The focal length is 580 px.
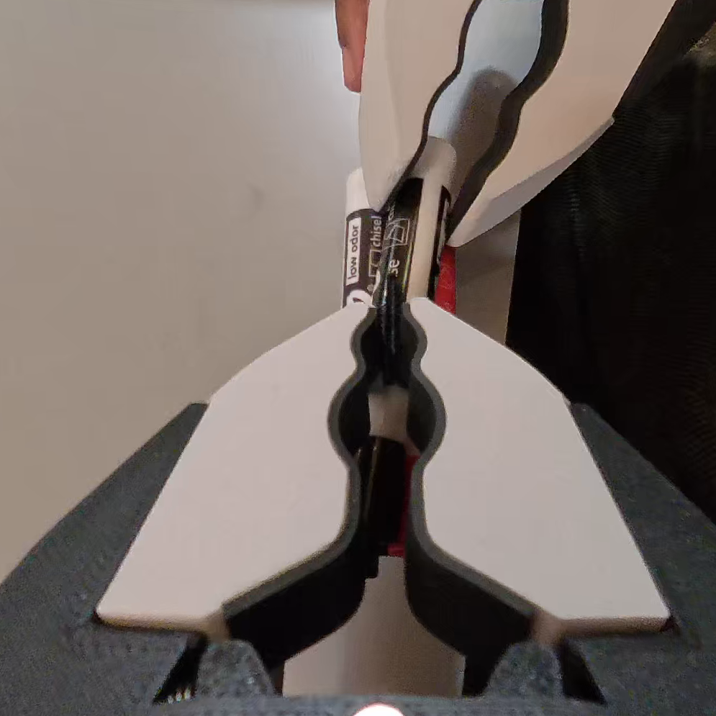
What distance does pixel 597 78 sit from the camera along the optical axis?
0.148 m

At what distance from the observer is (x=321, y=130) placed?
245mm

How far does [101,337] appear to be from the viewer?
217 millimetres

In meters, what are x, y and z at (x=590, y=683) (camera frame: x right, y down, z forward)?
(0.024, 0.033, 0.058)

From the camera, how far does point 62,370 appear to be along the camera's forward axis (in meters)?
0.213

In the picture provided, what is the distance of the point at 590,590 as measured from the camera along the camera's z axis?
0.216 ft

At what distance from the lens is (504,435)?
0.088 metres

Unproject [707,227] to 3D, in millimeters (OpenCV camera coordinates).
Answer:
(164, -61, 261)

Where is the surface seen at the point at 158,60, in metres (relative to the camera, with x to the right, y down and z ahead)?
(-0.089, -0.135, 0.265)

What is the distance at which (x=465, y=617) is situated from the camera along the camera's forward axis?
0.069m

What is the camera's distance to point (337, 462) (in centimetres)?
8.4

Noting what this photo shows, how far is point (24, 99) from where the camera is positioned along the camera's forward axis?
0.262 m
